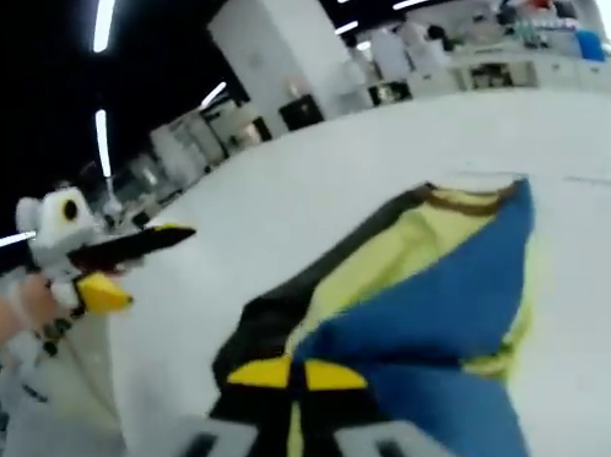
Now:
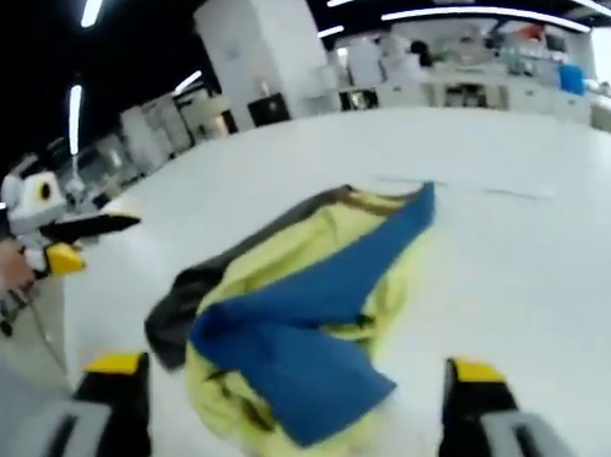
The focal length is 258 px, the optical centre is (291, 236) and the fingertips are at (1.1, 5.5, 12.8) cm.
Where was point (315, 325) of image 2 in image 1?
[455, 361]
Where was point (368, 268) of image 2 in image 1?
[496, 285]
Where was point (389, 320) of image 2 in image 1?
[523, 344]
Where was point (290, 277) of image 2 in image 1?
[398, 302]
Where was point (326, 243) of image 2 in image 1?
[425, 255]
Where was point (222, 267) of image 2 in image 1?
[305, 294]
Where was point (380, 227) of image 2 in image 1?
[485, 230]
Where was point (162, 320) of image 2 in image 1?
[234, 362]
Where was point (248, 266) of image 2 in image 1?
[339, 290]
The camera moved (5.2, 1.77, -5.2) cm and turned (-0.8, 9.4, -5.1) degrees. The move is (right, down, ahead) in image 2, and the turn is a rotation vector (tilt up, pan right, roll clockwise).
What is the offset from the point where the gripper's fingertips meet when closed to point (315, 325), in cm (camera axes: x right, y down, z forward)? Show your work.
Same point in image 1: (455, 361)
Lens distortion: too large to triangulate
Depth ≈ 18.1 cm
Right of the camera ≈ 1.8 cm
Down from the camera ≈ 6.5 cm
Offset = (right, down, depth) - fingertips = (1.8, 6.5, 18.1) - (1.1, 5.5, 12.8) = (0.7, 1.0, 5.3) cm
Between the fingers? no
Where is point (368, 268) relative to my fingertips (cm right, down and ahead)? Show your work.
Same point in image 1: (496, 285)
Lens distortion: too large to triangulate
Depth ≈ 21.3 cm
Right of the camera ≈ 6.6 cm
Down from the camera ≈ 2.8 cm
Offset = (right, down, depth) - fingertips = (6.6, 2.8, 21.3) - (1.1, 5.5, 12.8) = (5.5, -2.7, 8.5) cm
Between the fingers? no
